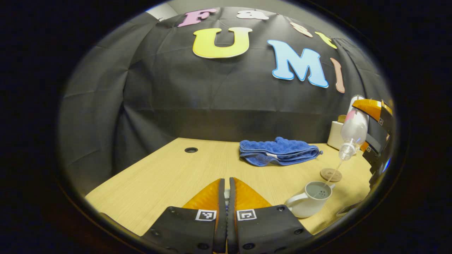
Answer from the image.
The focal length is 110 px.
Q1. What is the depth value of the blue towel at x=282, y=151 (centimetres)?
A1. 39.5 cm.

